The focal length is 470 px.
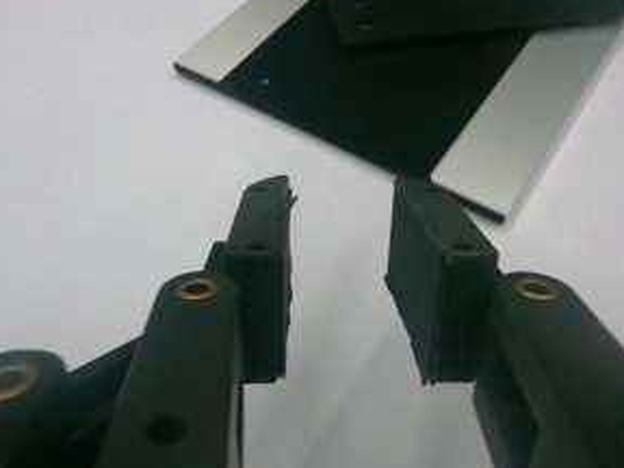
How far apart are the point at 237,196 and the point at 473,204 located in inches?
3.40

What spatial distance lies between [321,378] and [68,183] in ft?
0.429

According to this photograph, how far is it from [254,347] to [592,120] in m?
0.166

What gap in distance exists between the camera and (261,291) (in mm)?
82

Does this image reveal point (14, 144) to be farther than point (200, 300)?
Yes

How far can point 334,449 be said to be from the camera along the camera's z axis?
0.419 feet

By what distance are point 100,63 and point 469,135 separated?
6.99 inches

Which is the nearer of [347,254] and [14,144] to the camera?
[347,254]

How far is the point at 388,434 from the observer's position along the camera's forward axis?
12.8 centimetres

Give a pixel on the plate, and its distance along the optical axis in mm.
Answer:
(417, 76), 201 mm

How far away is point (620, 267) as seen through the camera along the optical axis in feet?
0.485

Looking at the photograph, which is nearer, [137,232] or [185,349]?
[185,349]

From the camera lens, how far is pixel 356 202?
0.171 metres

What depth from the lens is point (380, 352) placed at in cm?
14.1

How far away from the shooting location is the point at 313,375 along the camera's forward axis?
139mm

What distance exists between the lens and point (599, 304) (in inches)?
5.60

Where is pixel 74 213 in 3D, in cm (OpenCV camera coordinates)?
(-9.2, -0.8, 18.2)

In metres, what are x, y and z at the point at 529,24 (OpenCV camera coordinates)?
(0.097, -0.093, 0.208)
